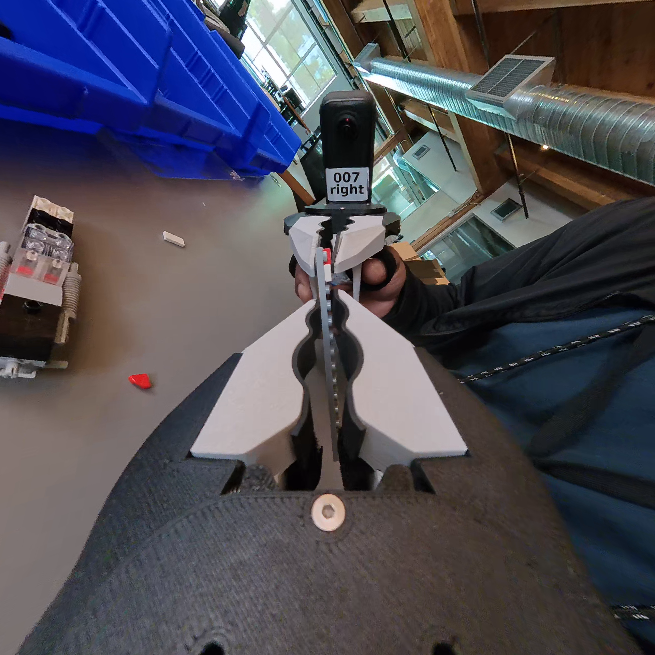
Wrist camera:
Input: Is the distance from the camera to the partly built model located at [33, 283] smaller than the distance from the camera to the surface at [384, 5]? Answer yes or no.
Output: Yes
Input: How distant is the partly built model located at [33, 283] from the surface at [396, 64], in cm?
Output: That's roughly 616.2 centimetres.
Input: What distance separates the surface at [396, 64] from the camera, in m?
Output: I'd say 4.429 metres.
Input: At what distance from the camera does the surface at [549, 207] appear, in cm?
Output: It's 423.1 centimetres away.
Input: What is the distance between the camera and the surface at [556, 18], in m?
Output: The depth is 2.693 metres.
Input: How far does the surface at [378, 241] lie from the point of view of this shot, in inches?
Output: Somewhere near 6.9 inches.
